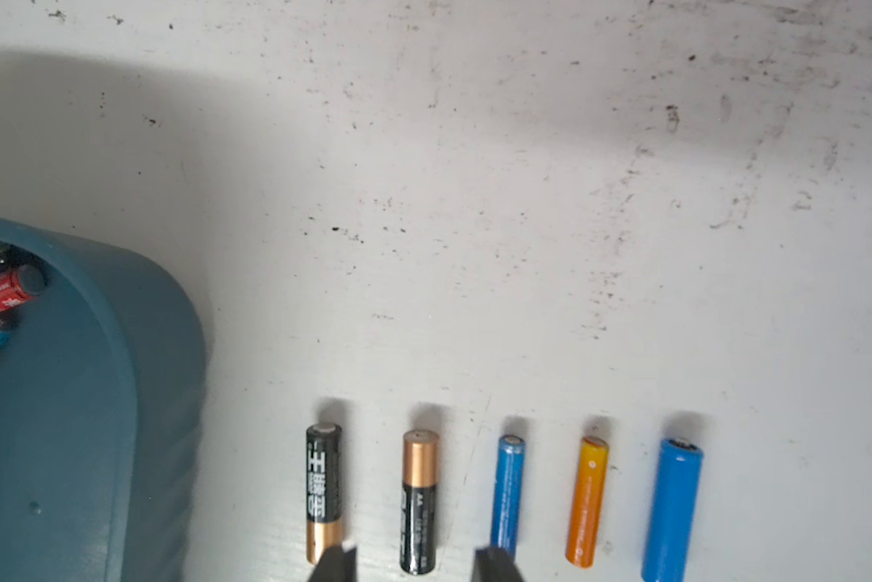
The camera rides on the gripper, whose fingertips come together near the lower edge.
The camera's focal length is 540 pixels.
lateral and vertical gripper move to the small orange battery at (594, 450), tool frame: 7.0 cm right, 5.5 cm down
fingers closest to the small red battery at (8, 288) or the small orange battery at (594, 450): The small orange battery
